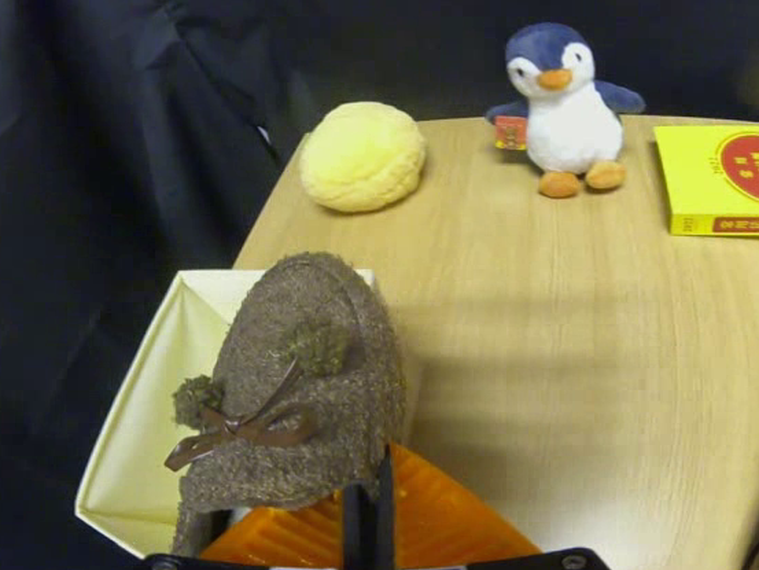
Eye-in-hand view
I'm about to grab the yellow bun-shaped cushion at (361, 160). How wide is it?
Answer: Looks like 15.9 cm.
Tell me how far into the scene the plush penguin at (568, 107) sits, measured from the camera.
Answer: The camera is 45.0 cm from the plush penguin at (568, 107).
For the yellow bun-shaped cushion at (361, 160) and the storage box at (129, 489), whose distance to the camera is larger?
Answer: The yellow bun-shaped cushion is deeper.
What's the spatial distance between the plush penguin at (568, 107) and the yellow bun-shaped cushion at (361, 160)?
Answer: It's about 26.0 cm.
